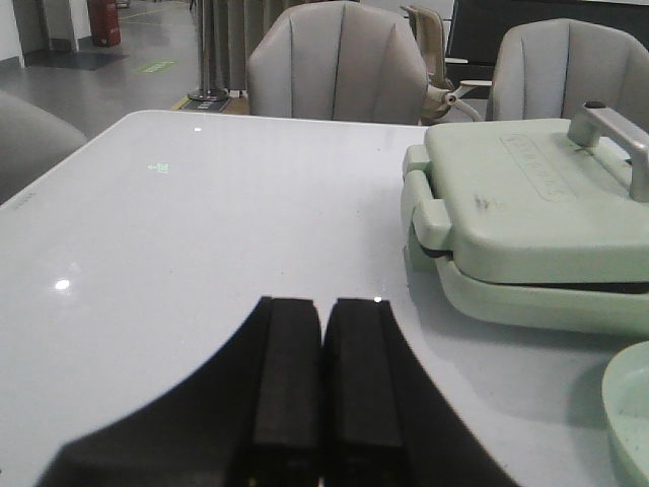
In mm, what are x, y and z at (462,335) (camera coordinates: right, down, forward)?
(108, 88, 394)

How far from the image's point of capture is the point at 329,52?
142.8cm

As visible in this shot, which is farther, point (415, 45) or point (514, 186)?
point (415, 45)

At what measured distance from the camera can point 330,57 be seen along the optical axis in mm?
1433

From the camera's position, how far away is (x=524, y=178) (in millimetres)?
410

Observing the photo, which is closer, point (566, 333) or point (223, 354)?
point (223, 354)

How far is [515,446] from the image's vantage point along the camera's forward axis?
1.006 feet

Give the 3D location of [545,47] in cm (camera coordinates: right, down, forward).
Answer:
(57.0, -45.5, 130.8)

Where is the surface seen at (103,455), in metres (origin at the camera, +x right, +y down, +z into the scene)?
(-0.027, 0.028, 0.062)

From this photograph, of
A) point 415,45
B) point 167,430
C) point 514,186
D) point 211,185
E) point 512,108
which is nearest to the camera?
point 167,430

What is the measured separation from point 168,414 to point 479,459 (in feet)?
0.143

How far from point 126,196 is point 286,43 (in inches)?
36.93

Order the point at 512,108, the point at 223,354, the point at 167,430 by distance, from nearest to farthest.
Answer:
1. the point at 167,430
2. the point at 223,354
3. the point at 512,108

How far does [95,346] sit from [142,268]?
10.4cm

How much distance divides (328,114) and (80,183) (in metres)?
0.968

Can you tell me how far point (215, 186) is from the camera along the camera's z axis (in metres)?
0.628

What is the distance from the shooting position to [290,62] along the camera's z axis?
1410 mm

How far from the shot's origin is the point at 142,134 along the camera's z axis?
78.7 centimetres

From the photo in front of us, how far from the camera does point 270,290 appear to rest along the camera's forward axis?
0.435 meters

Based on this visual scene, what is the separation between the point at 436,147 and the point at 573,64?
1.071 meters

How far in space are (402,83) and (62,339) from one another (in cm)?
116.0

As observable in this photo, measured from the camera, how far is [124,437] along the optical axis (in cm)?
6.5

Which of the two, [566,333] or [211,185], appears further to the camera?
[211,185]
